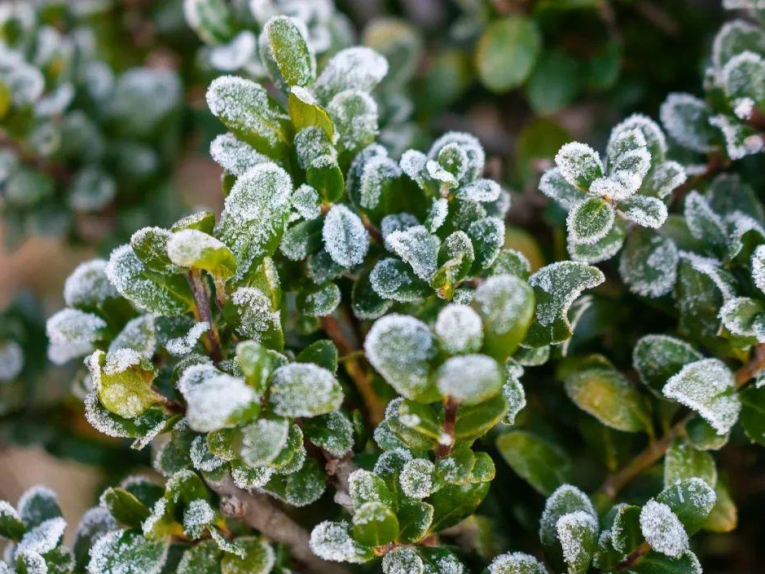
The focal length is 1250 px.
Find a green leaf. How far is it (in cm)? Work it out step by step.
Pixel: (609, 399)
Edges: (568, 375), (651, 424)
Size in the image = sqrt((651 - 568)**2 + (424 - 375)**2) = 96 px
Real size ~ 2.0 cm
Distance = focal length * real size / size in the image = 1250 * 2.0 / 96 = 26.0 cm
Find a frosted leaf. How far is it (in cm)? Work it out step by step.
Pixel: (402, 352)
Edges: (385, 316), (419, 393)
Size in the image = sqrt((419 - 385)**2 + (393 - 316)**2) = 84 px
Real size ~ 1.4 cm
Distance = focal length * real size / size in the image = 1250 * 1.4 / 84 = 20.8 cm
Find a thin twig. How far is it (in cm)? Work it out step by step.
Pixel: (204, 312)
Edges: (192, 268), (218, 362)
Size in the image = sqrt((218 - 192)**2 + (362 - 268)**2) = 98 px
Real size ~ 1.8 cm
Distance = focal length * real size / size in the image = 1250 * 1.8 / 98 = 23.0 cm
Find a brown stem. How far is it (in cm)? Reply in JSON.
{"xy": [280, 532], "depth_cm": 24.5}
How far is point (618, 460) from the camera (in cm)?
27.3
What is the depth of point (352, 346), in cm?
26.4
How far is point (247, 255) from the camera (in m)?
0.229
